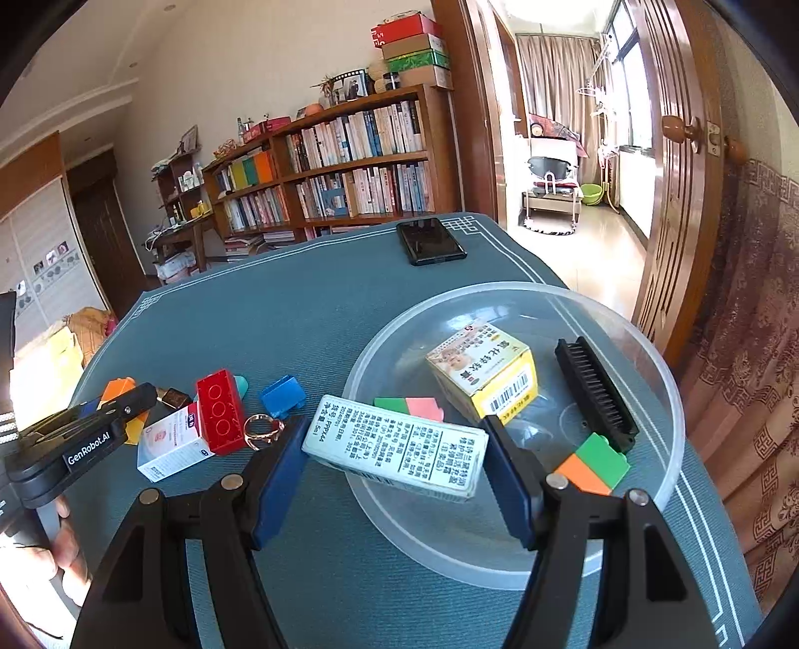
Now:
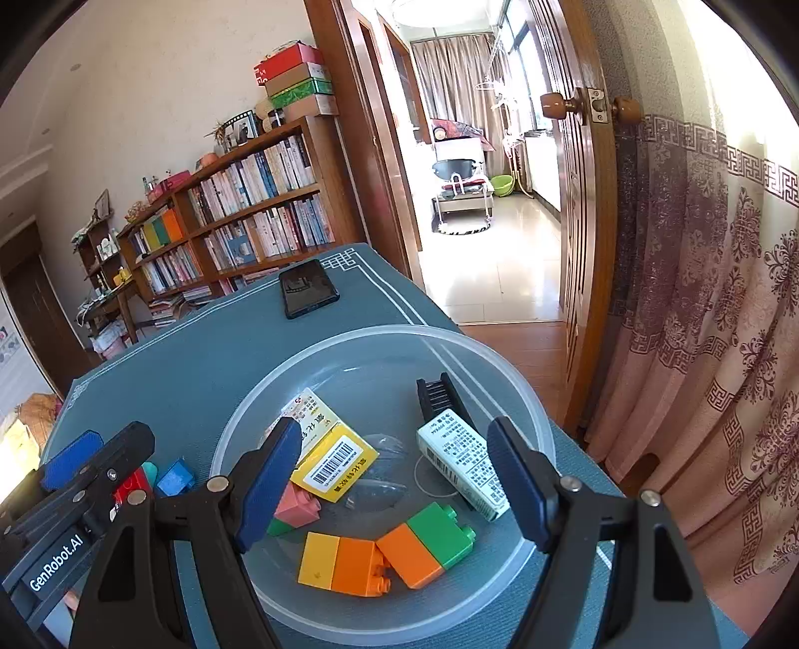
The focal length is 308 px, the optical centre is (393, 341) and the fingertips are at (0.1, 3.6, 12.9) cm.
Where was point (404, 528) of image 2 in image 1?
[574, 458]
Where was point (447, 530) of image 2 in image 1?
[610, 456]
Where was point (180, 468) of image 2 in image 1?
[293, 382]
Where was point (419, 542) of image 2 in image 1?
[588, 468]
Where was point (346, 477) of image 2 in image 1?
[510, 411]
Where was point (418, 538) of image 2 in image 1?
[586, 465]
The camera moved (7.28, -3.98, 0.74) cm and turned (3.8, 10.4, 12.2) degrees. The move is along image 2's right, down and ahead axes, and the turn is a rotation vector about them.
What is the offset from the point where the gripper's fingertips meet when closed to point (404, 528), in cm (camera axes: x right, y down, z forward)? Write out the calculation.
In image 1: (574, 458)
Lens distortion: too large to triangulate
Depth by eye ≈ 13.2 cm
Right of the camera ≈ 0.5 cm
Down from the camera ≈ 9.2 cm
Offset = (right, down, depth) - fingertips = (0.5, 9.2, 13.2) - (0.1, 3.6, 12.9) = (0.4, 5.6, 0.3) cm
Is that point where the fingertips would close? no
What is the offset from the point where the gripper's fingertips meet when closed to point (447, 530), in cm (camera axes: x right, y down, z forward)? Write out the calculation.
In image 1: (610, 456)
Lens distortion: too large to triangulate
Depth by eye ≈ 12.7 cm
Right of the camera ≈ 2.6 cm
Down from the camera ≈ 9.2 cm
Offset = (right, down, depth) - fingertips = (2.6, 9.2, 12.7) - (0.1, 3.6, 12.9) = (2.5, 5.6, -0.2) cm
Is that point where the fingertips would close? no
